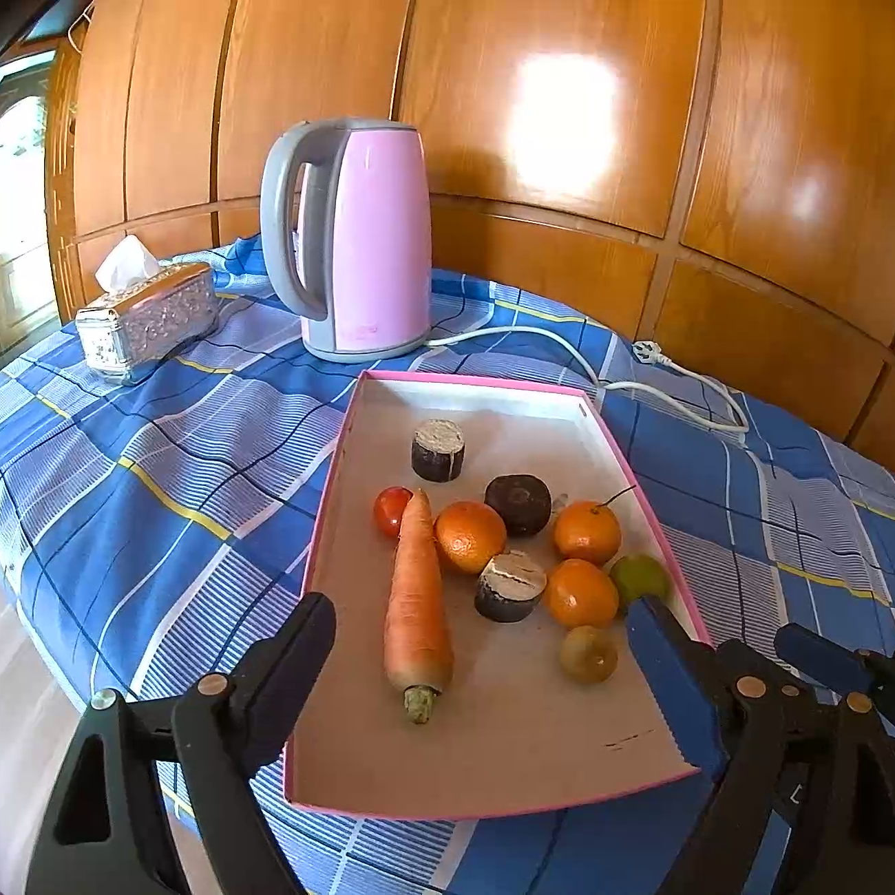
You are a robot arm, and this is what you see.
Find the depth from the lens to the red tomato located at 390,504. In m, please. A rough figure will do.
0.22 meters

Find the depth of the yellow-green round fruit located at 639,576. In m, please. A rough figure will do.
0.20 meters

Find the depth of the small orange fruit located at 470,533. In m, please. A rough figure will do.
0.21 meters

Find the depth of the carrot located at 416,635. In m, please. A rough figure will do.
0.16 meters

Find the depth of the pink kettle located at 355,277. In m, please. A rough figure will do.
0.34 meters

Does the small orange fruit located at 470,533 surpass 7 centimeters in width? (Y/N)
N

